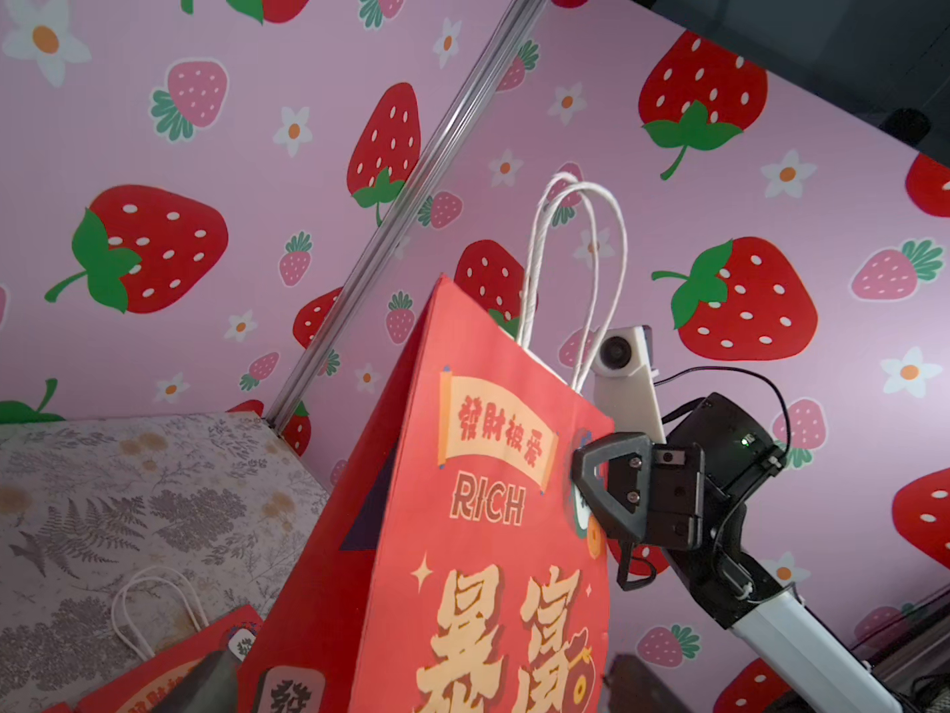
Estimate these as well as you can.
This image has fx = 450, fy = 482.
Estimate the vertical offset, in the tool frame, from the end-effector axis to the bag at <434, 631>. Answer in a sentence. The gripper should go 4.7 cm down.
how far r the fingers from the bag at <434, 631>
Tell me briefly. Approximately 6.6 cm.
